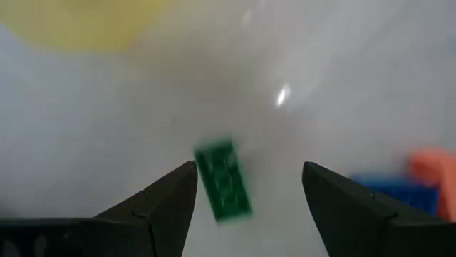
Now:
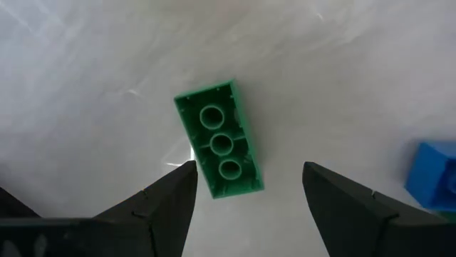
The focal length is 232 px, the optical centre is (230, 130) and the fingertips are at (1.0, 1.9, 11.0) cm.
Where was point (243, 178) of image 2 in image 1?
[238, 208]
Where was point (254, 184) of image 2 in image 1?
[246, 211]
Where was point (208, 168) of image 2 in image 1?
[212, 200]
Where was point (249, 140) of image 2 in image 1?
[243, 179]
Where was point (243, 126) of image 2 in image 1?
[239, 170]
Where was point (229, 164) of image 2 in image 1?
[228, 197]
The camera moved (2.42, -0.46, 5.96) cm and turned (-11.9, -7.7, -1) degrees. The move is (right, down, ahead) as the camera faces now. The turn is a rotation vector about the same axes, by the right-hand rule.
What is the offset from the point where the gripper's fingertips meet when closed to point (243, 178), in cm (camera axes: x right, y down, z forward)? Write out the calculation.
Same point in image 1: (238, 208)
Lens distortion: small
Without the rotation = (238, 208) rotated by (11.9, 7.7, 1) degrees = (268, 158)
Disparity in x = 268 - 243 = 25 px
Pixels from centre = 268 - 230 = 38 px
Depth = (focal length * move right - pixels from centre * move ahead) / disparity = (232 * 2.42 - 38 * 5.96) / 25 = (561.44 - 226.48) / 25 = 334.96 / 25 = 13.4 cm
Right of the camera = (x - centre x) * depth / focal length = (243 - 230) * 13.4 / 232 = 0.8 cm
Down from the camera = (y - centre y) * depth / focal length = (178 - 130) * 13.4 / 232 = 2.8 cm
Offset = (right, down, depth) - fingertips = (0.8, 2.8, 13.4) - (1.0, 1.9, 11.0) = (-0.2, 0.9, 2.4) cm
Between the fingers? no
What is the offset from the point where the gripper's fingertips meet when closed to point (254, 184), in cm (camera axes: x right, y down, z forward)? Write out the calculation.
Same point in image 1: (246, 211)
Lens distortion: small
Without the rotation = (246, 211) rotated by (11.9, 7.7, 1) degrees = (275, 161)
Disparity in y = 161 - 184 = -23 px
Pixels from centre = 161 - 130 = 31 px
Depth = (focal length * move down - pixels from centre * move ahead) / disparity = (232 * (-0.46) - 31 * 5.96) / (-23) = (-106.72 - 184.76) / (-23) = -291.48 / (-23) = 12.7 cm
Right of the camera = (x - centre x) * depth / focal length = (254 - 230) * 12.7 / 232 = 1.3 cm
Down from the camera = (y - centre y) * depth / focal length = (184 - 130) * 12.7 / 232 = 3.0 cm
Offset = (right, down, depth) - fingertips = (1.3, 3.0, 12.7) - (1.0, 1.9, 11.0) = (0.3, 1.1, 1.7) cm
Between the fingers? maybe
